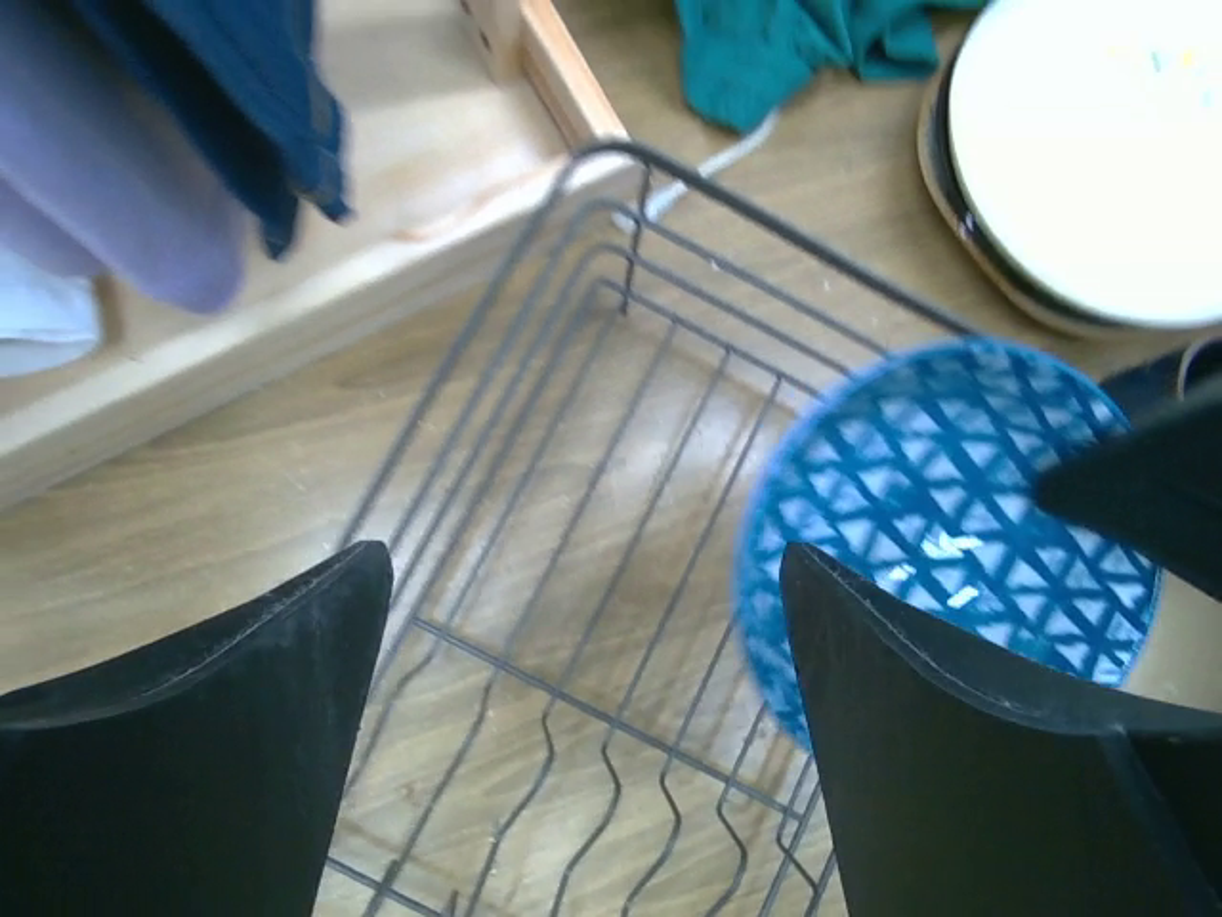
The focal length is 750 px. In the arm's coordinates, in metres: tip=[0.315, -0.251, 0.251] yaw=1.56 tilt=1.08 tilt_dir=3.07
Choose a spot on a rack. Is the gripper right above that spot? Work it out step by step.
Rack: pixel (569, 753)
Where the gripper would land: (550, 599)
Error right in the image ~ 0.011 m
Error up in the image ~ -0.074 m
Image right, in the arm's axes = (cos(yaw), sin(yaw)) = (cos(1.56), sin(1.56)) = (0.011, 1.000)
Image up, in the arm's axes = (-sin(yaw), cos(yaw)) = (-1.000, 0.011)
Move = error right * image right + error up * image up = 0.011 * (0.011, 1.000) + (-0.074) * (-1.000, 0.011) = (0.074, 0.010) m
New position = tip + move = (0.315, -0.251) + (0.074, 0.010) = (0.389, -0.241) m
Length of the move = sqrt(0.074**2 + 0.010**2) = 0.075 m
Lined up (within 0.02 m)? 0.075 >= 0.02, so no
